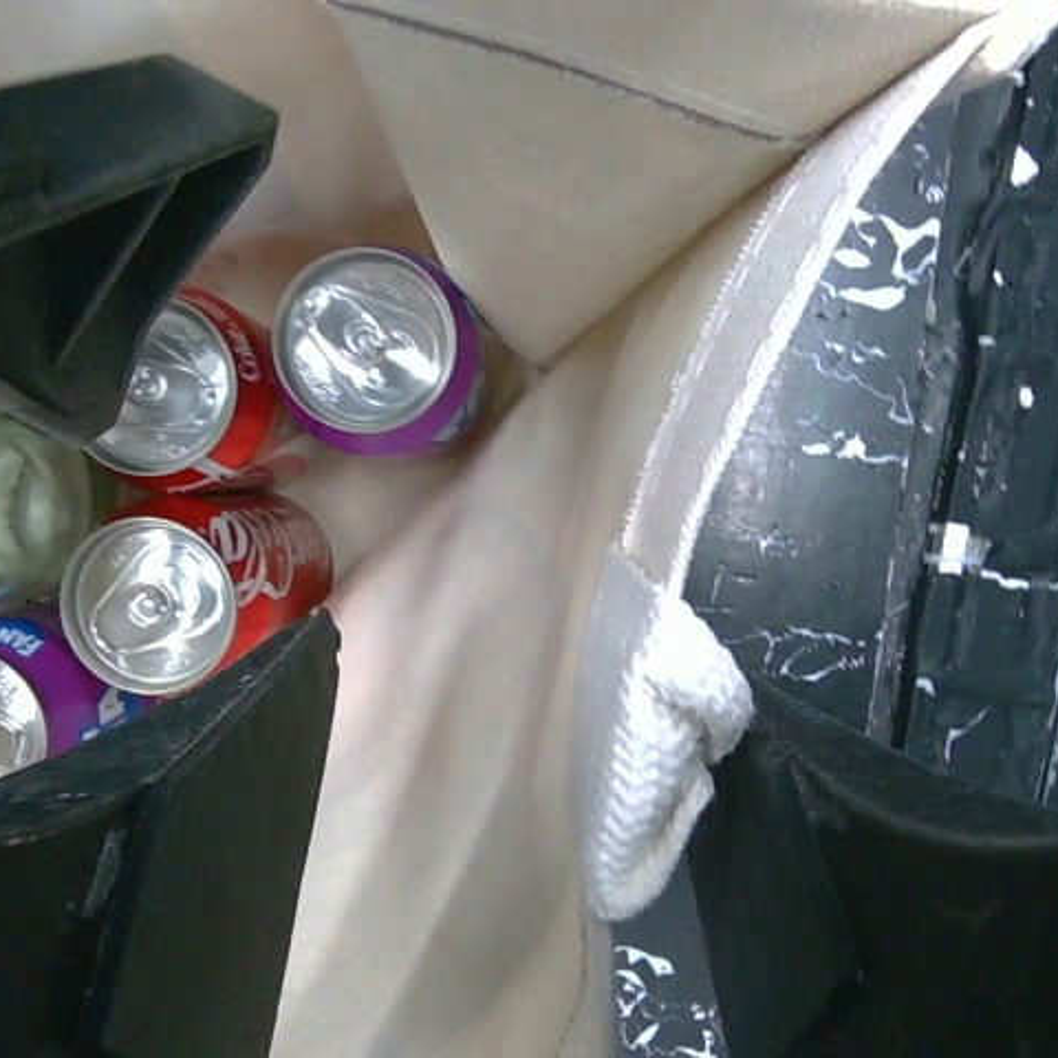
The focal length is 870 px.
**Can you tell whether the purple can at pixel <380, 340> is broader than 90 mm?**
No

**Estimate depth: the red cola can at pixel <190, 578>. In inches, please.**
About 10 in.

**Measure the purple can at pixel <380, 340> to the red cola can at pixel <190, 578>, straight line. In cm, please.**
I'd say 9 cm.

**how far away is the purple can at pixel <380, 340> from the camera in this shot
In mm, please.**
Around 253 mm.

